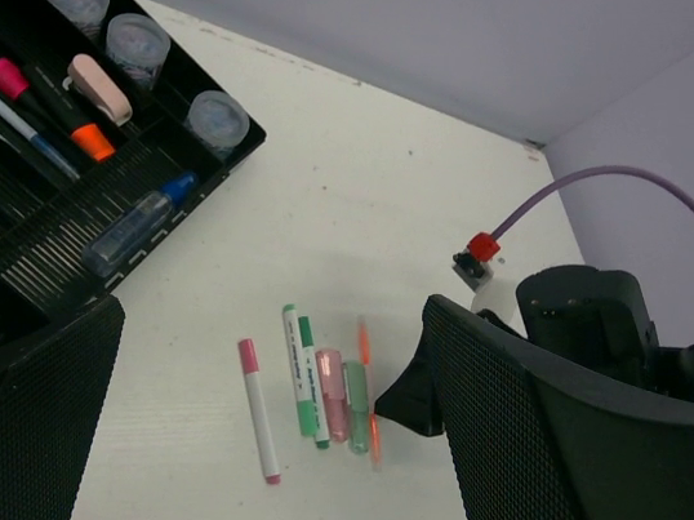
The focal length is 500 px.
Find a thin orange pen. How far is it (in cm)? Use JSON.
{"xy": [364, 350], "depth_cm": 52.4}
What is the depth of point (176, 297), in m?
0.443
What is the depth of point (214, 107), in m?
0.493
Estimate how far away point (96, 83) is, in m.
0.445
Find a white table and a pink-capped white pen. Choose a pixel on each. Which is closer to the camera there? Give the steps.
White table: pixel (390, 190), depth ≈ 66.1 cm
Pink-capped white pen: pixel (258, 427), depth ≈ 42.6 cm
Depths: 42.6 < 66.1
Answer: pink-capped white pen
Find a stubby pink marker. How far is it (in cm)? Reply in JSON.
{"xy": [332, 394], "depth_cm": 47.2}
